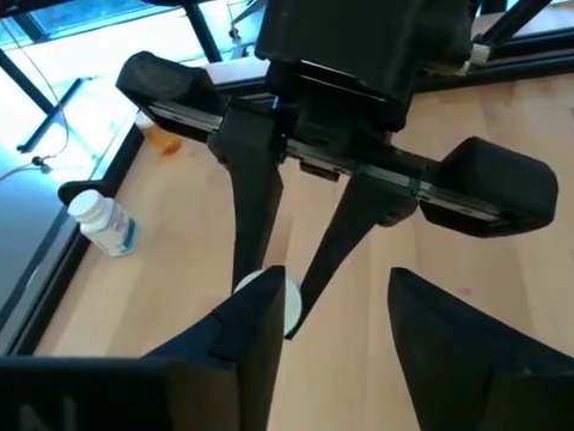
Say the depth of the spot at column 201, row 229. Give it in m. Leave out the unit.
0.501
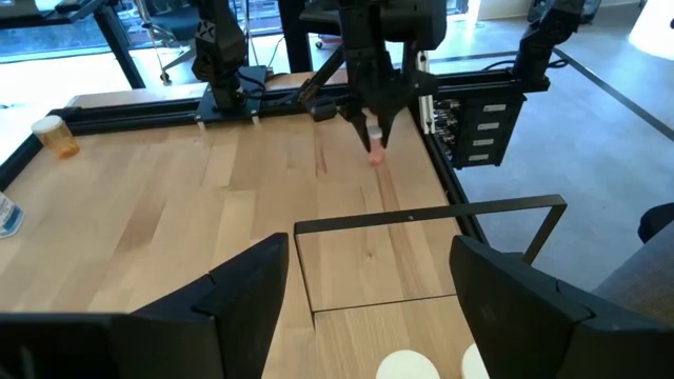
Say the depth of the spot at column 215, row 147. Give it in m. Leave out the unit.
0.621
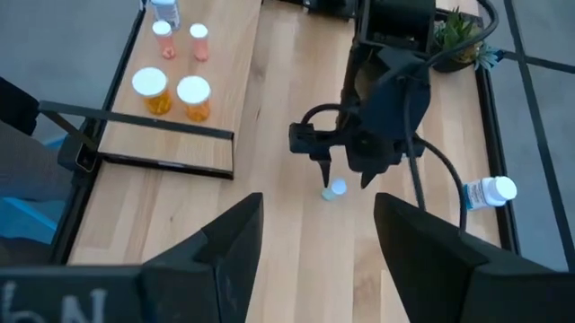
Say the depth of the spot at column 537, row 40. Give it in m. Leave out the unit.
2.033
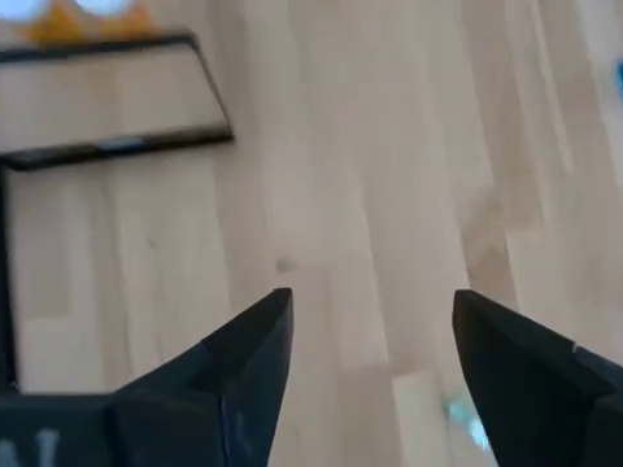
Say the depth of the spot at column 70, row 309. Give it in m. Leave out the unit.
0.400
